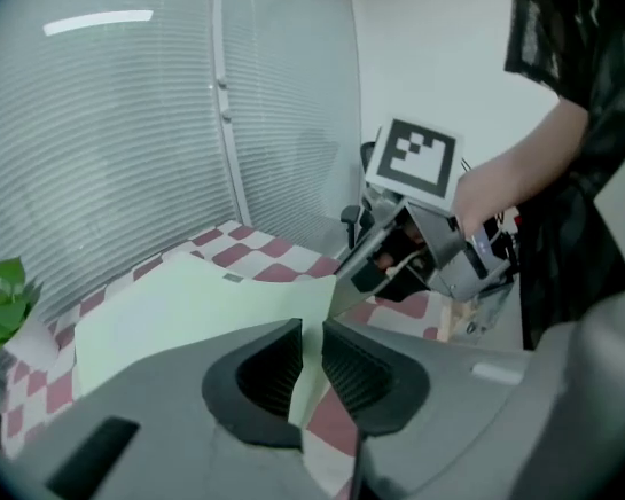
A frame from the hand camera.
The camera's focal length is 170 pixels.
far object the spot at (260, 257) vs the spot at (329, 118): the spot at (329, 118)
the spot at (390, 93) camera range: 942 mm
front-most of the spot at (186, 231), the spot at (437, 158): the spot at (437, 158)
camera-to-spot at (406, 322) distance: 217 mm
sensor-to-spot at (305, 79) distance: 594 mm
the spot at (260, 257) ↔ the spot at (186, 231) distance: 309 mm
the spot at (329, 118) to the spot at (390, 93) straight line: 663 mm
